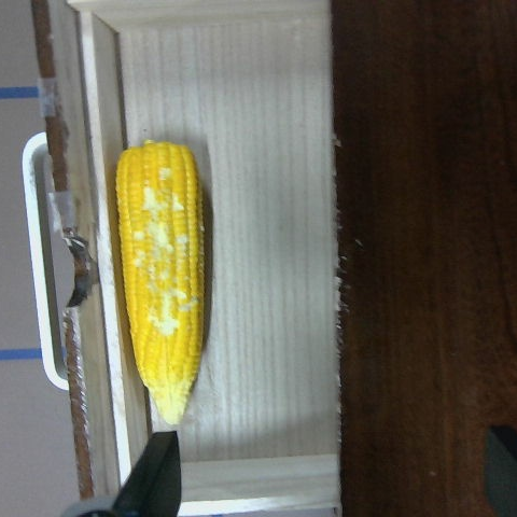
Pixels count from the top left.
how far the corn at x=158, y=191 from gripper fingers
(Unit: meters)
About 0.186 m.

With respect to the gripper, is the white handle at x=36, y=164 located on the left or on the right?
Left.

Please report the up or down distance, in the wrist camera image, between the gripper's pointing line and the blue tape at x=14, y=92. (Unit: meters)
Up by 0.175 m.

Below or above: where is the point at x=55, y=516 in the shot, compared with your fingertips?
Below.

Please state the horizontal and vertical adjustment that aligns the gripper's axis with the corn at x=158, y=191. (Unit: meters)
Left by 0.090 m, up by 0.082 m.

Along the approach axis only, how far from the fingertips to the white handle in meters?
About 0.163 m.

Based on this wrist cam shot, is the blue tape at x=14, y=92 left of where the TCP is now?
Yes.

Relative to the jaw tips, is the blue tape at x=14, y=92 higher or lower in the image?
Higher.

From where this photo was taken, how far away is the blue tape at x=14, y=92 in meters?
About 0.446 m.

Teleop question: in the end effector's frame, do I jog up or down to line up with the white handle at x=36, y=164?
Up.

